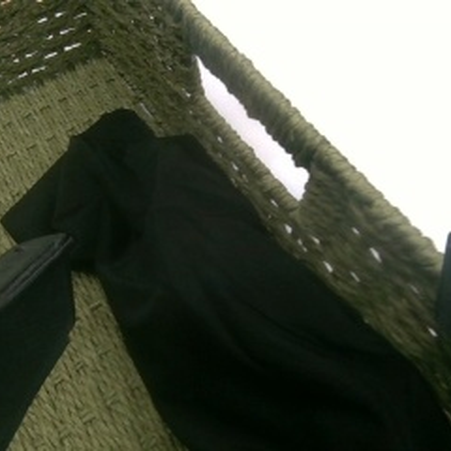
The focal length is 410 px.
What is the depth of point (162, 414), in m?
0.186
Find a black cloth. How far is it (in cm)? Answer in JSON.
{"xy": [271, 374], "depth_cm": 16.6}
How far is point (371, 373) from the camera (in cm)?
15.8
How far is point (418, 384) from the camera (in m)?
0.153
